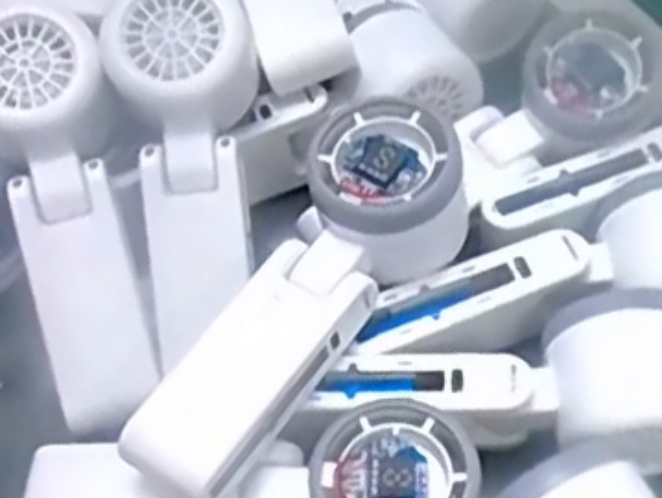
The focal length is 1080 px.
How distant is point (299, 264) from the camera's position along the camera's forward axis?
0.40 metres

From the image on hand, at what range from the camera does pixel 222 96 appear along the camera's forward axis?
1.418 ft

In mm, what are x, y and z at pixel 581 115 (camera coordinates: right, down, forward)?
(105, -56, 450)

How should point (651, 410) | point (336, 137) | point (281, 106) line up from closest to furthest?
point (651, 410) < point (336, 137) < point (281, 106)

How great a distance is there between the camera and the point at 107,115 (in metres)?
0.44

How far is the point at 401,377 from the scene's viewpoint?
1.305 ft

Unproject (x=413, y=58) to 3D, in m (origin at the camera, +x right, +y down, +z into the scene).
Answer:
(0.036, -0.082, 0.466)

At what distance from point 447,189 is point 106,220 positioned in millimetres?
136

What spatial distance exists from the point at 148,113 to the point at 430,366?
0.484 feet

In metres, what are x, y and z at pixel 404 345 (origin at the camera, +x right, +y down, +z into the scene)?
(0.028, 0.036, 0.403)

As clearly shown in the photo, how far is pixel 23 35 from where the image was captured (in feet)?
1.39

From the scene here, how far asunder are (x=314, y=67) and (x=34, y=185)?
0.415 feet

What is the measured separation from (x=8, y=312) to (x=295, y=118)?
147 millimetres

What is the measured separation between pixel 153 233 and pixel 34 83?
0.07 meters

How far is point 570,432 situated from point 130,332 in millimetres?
173

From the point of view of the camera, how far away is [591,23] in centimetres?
45.7

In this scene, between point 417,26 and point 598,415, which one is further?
point 417,26

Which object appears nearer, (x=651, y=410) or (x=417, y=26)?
(x=651, y=410)

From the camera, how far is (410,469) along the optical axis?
14.41 inches

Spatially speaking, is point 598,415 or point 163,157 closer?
point 598,415

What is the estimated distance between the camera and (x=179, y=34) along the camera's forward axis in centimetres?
42.0

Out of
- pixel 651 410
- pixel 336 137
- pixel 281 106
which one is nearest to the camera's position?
pixel 651 410

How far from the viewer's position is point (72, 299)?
1.405 ft
